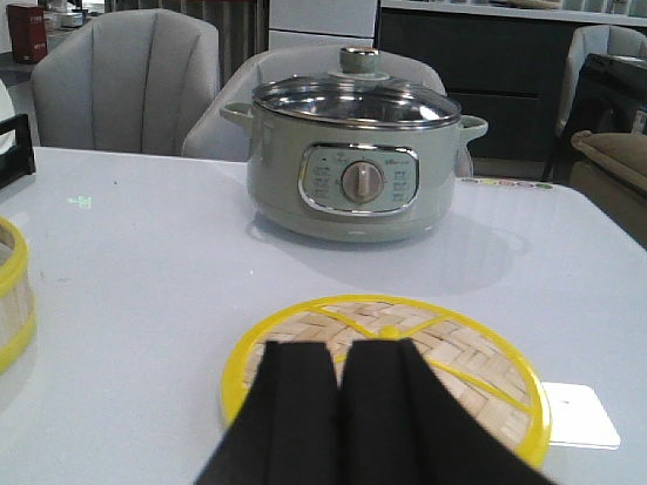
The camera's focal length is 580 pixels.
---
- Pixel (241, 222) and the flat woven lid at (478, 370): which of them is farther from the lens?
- Pixel (241, 222) is more distant.
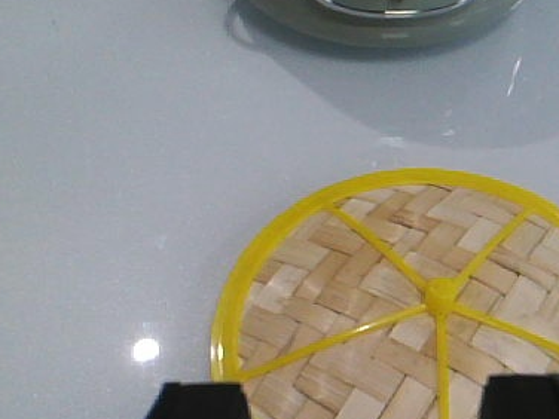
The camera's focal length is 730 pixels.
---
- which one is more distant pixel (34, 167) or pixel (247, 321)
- Farther: pixel (34, 167)
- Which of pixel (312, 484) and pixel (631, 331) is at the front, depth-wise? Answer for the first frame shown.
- Pixel (312, 484) sits closer.
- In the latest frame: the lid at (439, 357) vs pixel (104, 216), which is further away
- Pixel (104, 216) lies farther out.
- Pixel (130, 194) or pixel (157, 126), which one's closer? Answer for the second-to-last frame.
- Pretty sure it's pixel (130, 194).
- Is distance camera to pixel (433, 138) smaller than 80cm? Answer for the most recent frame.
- yes
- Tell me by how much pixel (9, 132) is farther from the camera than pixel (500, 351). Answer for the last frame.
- by 16.6cm
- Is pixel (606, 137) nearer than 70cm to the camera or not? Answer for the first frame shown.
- no
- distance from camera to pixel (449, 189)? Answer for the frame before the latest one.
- Looks like 63.8cm.
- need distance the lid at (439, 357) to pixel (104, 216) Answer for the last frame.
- Estimated: 21.6cm.
